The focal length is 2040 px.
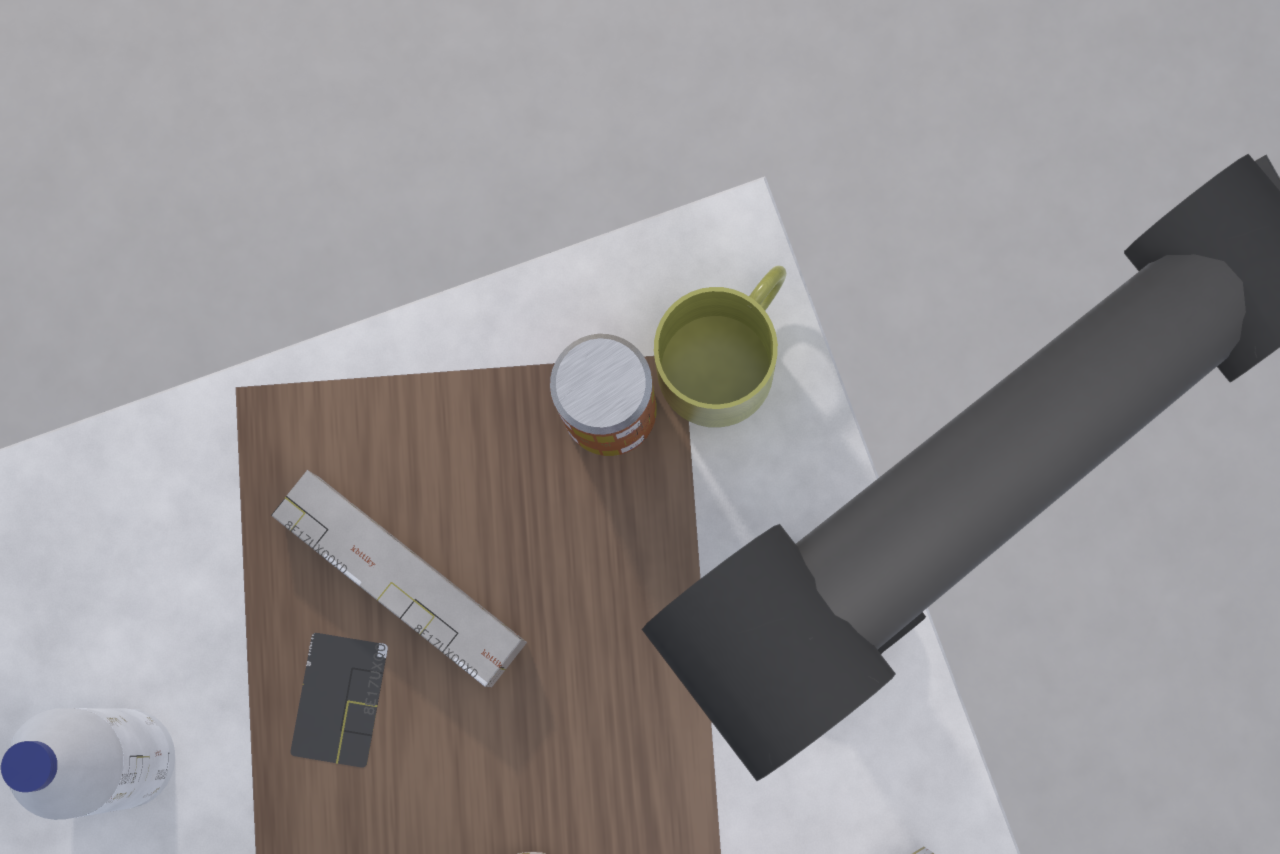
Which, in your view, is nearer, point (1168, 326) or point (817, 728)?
point (817, 728)

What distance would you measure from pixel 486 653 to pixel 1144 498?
40.78 inches

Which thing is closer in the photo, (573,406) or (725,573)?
(725,573)

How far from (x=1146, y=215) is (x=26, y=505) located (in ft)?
4.23

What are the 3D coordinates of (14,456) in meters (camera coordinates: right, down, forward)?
(-0.443, 0.021, 1.447)

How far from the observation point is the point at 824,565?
0.83 meters

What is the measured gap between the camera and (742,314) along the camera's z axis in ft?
4.62

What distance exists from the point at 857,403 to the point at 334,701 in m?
0.93

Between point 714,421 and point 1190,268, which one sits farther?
point 714,421

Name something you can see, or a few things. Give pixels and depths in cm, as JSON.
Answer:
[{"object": "mug", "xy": [718, 352], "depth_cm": 143.5}, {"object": "box", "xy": [399, 579], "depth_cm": 138.1}]

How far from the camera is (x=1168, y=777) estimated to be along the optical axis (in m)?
2.14

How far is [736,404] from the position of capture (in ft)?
4.41

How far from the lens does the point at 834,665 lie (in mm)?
807

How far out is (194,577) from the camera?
1.43m

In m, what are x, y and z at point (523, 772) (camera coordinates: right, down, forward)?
(-0.080, 0.238, 1.404)

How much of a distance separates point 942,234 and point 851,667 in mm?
1473

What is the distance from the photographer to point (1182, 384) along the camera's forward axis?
90.1cm

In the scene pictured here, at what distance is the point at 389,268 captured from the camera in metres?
2.24
